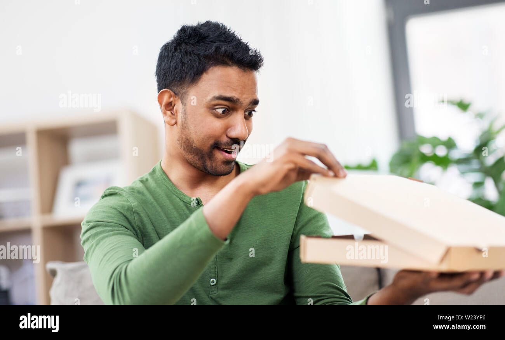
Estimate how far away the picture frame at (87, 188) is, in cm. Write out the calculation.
Endpoints: (57, 184), (122, 184)
Physical span ~ 34.1 cm
Apparent span = 122 - 57 = 65 px
Focal length ~ 450 px
Distance = focal length * physical span / apparent span = 450 * 34.1 / 65 = 236.1 cm
